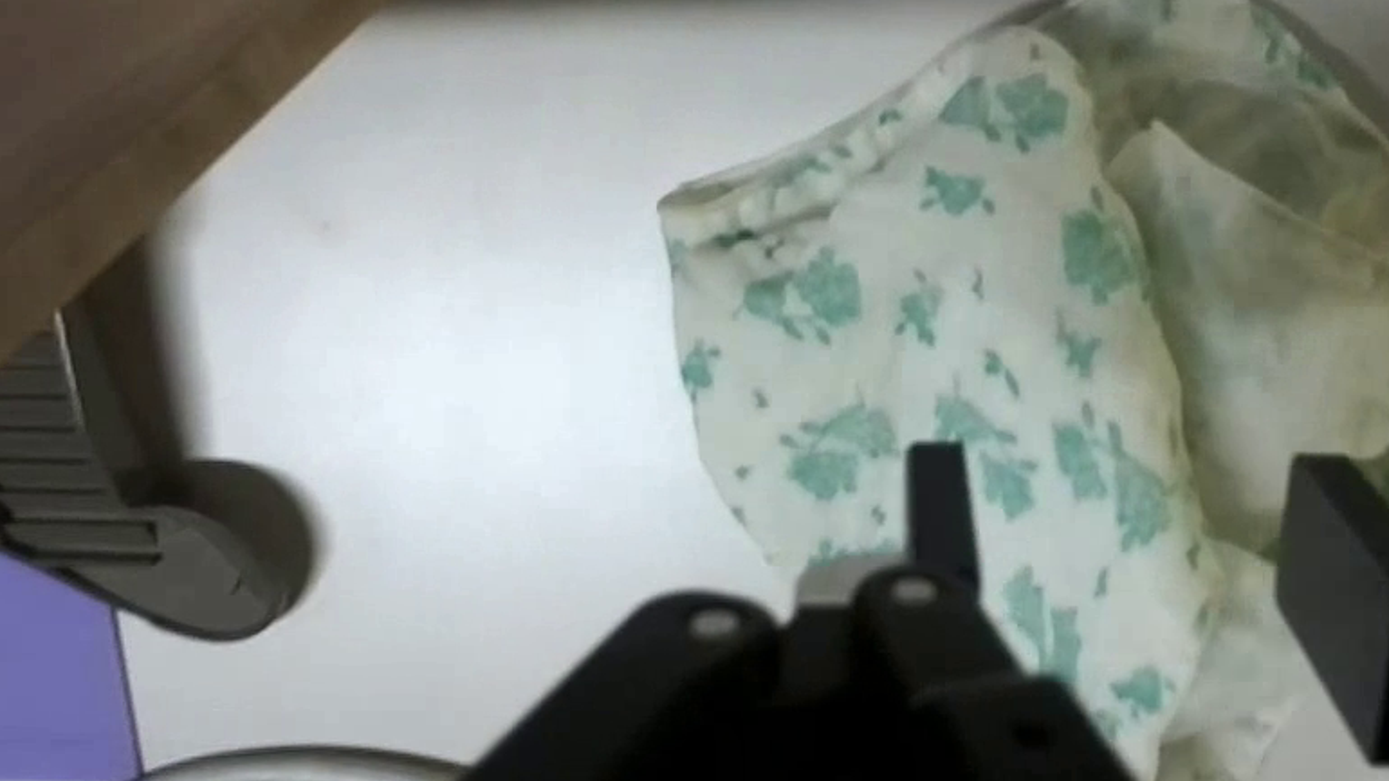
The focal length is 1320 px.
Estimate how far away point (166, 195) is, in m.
0.15
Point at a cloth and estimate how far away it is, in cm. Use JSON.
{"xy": [1092, 267], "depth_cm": 22.9}
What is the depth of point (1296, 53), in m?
0.27
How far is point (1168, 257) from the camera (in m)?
0.24
